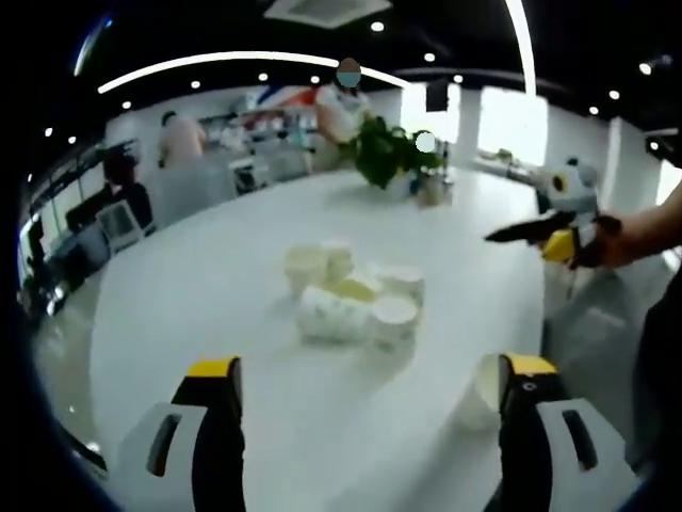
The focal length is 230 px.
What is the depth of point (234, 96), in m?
3.167
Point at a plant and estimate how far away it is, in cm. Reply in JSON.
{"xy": [382, 152], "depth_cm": 66.6}
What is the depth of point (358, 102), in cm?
128.5
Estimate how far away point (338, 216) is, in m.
0.693
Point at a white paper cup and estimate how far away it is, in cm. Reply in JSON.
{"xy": [394, 314], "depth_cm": 23.2}
